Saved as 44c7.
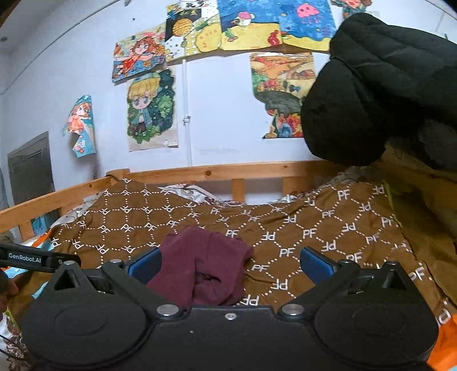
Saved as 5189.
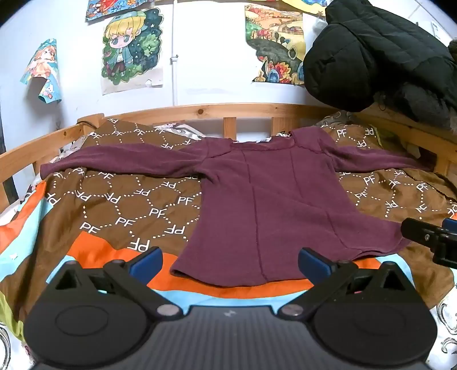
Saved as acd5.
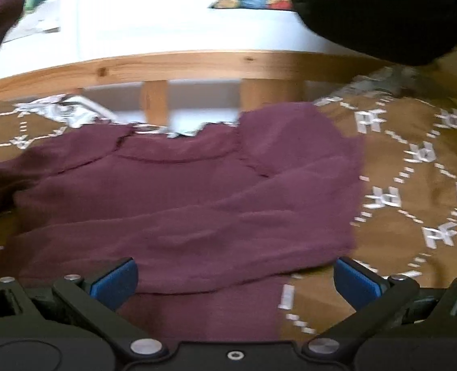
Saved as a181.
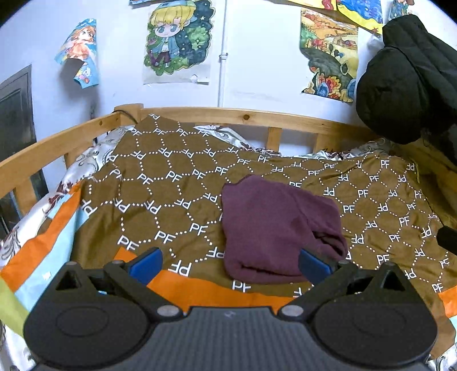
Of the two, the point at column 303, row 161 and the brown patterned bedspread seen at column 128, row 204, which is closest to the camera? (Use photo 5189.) The brown patterned bedspread seen at column 128, row 204.
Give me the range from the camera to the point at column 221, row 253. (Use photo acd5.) 10.2 inches.
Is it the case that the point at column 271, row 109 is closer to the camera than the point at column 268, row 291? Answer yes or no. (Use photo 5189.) No.
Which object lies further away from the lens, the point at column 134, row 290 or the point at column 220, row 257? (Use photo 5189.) The point at column 220, row 257.
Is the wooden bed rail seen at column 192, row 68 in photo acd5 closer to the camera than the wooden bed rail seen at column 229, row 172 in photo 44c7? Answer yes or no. Yes.
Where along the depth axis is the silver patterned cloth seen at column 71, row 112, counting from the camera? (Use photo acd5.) 21.1 inches.
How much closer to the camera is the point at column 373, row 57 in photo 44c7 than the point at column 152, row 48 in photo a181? 10.0 inches.
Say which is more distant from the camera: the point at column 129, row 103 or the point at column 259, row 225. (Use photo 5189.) The point at column 129, row 103.
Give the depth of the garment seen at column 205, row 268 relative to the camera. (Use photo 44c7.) 14.5 inches.
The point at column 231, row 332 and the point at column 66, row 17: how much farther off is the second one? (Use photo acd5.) 13.5 inches.
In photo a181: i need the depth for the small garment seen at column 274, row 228 13.5 inches.
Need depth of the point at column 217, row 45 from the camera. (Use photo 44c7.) 28.6 inches.
